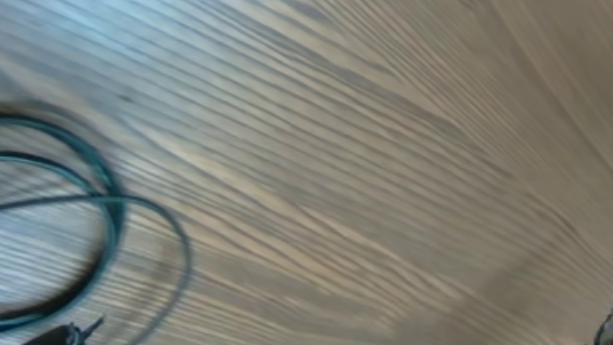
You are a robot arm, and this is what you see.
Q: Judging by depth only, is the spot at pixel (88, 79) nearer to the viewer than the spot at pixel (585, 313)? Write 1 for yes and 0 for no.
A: 1
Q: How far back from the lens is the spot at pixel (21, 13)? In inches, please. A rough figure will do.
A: 10 inches from the camera.
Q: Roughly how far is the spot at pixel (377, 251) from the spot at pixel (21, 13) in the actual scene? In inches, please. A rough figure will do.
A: Best guess: 12 inches.
